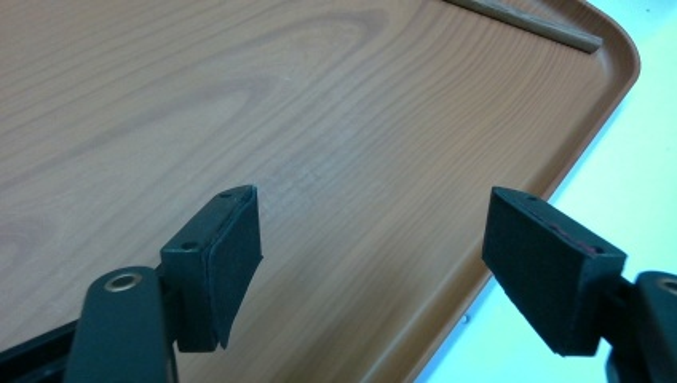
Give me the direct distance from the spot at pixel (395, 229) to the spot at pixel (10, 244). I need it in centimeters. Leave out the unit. 13.5
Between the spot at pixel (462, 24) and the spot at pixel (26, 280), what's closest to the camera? spot at pixel (26, 280)
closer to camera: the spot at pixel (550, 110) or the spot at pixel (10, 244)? spot at pixel (10, 244)
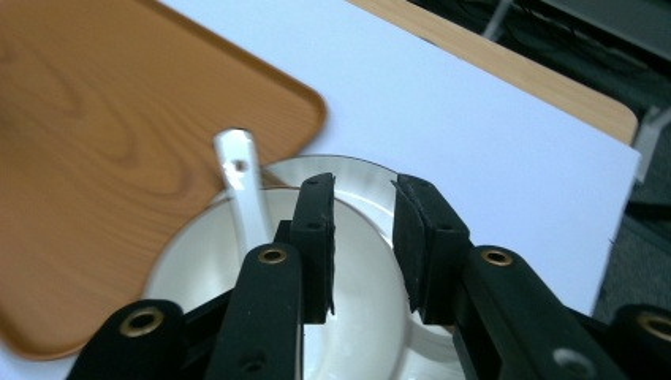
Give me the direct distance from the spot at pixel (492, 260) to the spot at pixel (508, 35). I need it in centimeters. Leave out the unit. 168.7
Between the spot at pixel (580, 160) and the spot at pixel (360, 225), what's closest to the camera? spot at pixel (360, 225)
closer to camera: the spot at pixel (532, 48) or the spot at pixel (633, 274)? spot at pixel (633, 274)
